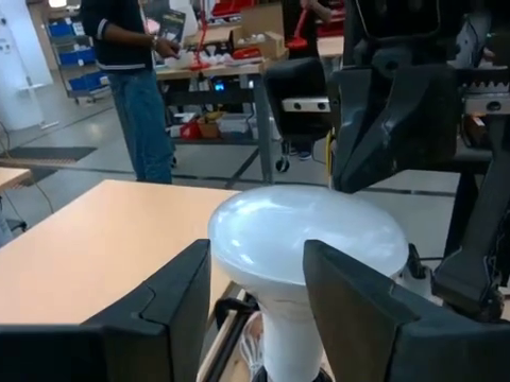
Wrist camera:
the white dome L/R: Right
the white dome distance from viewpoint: 0.165 metres
